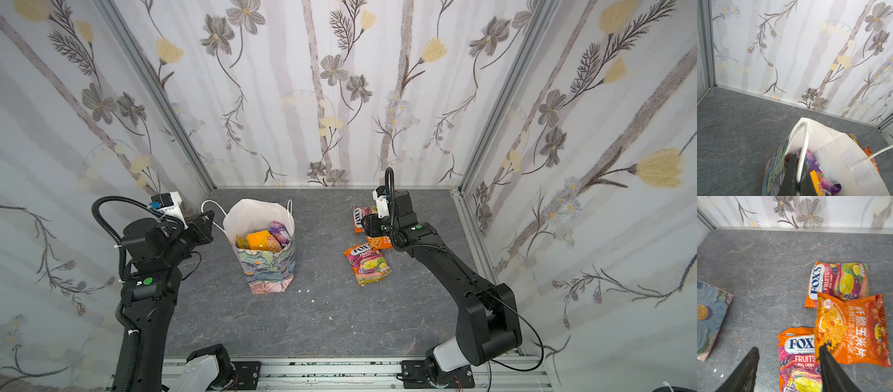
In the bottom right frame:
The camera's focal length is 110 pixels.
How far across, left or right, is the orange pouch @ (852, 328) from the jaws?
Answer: Right: 4.9 inches
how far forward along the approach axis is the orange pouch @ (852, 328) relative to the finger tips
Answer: 3.8 inches
